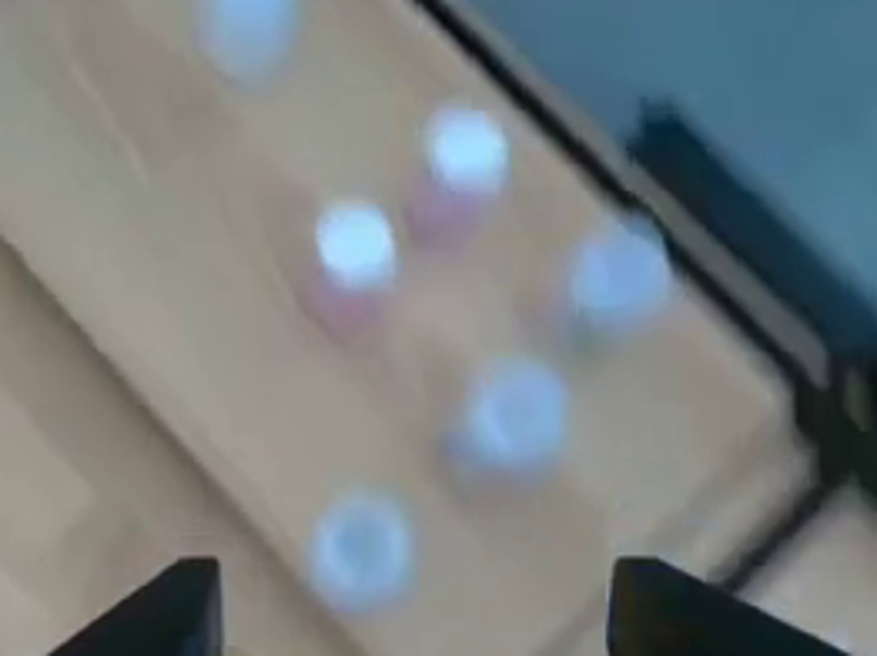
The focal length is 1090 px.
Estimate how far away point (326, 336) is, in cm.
42.3
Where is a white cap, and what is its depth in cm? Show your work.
Position in the image: (359, 249)
Opposite edges: (356, 202), (356, 289)
Apparent size = 289 − 202 = 87 px
Real size ≈ 3.0 cm
Depth = focal length × real size / apparent size = 1090 × 3.0 / 87 = 37.6 cm
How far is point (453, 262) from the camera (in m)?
0.433
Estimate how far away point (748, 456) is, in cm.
42.9
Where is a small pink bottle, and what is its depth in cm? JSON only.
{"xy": [463, 138], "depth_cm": 37.6}
